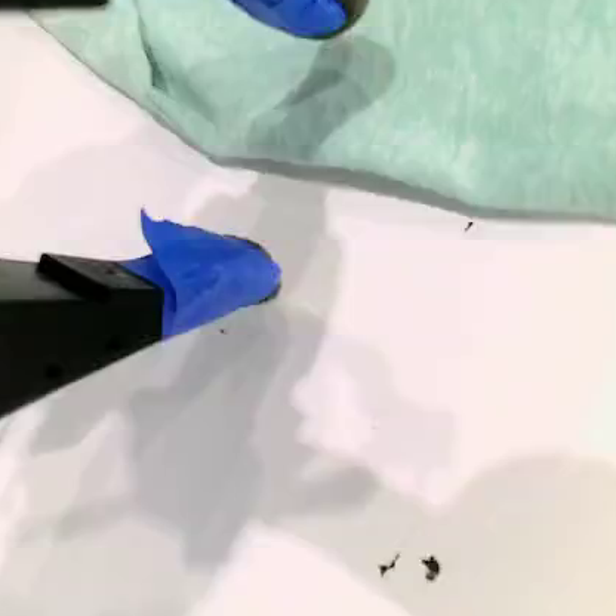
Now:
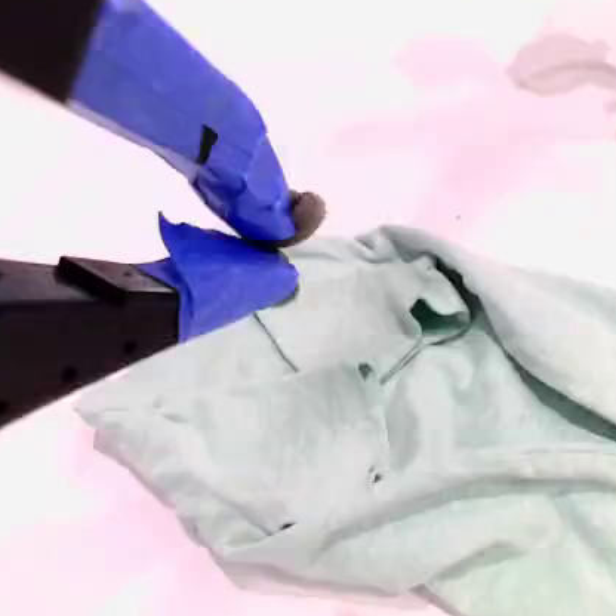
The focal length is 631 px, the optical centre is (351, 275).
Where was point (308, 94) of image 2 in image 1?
out of view
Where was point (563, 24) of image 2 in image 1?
out of view
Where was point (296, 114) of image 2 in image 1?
out of view
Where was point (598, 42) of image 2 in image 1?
out of view
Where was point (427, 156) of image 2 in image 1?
out of view
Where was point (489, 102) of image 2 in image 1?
out of view
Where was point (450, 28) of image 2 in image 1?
out of view
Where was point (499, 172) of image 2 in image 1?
out of view
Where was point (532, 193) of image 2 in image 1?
out of view
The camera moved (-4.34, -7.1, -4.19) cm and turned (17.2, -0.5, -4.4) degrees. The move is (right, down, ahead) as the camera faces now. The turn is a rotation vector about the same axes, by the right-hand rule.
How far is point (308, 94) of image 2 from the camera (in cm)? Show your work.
Same point in image 1: out of view, so can't triangulate
Estimated depth ≈ 30.9 cm
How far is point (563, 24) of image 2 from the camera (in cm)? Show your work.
Same point in image 1: out of view, so can't triangulate
Estimated depth ≈ 26.8 cm
